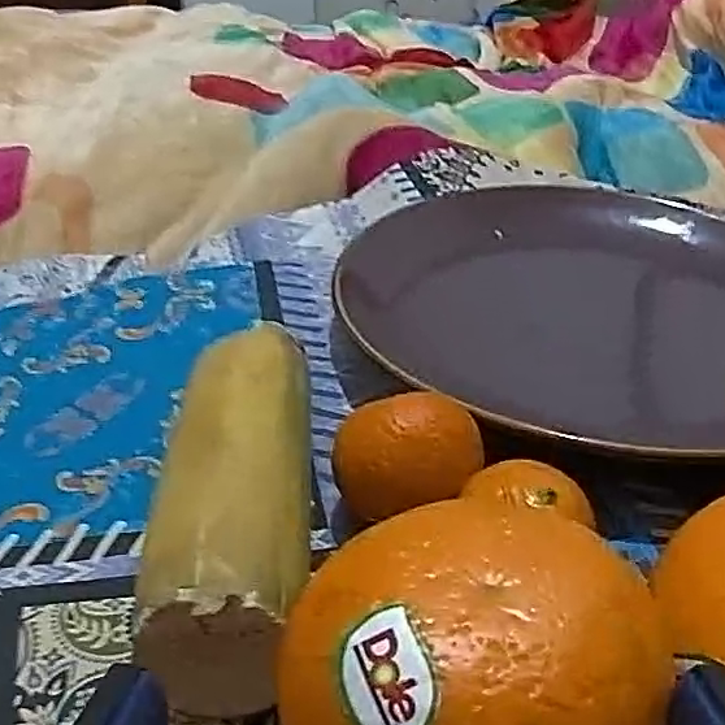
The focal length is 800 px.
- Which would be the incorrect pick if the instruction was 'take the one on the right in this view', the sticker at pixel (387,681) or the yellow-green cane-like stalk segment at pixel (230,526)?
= the yellow-green cane-like stalk segment
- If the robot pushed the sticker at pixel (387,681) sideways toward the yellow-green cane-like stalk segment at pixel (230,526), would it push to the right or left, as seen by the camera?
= left
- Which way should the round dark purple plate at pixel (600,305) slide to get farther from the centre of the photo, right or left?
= right
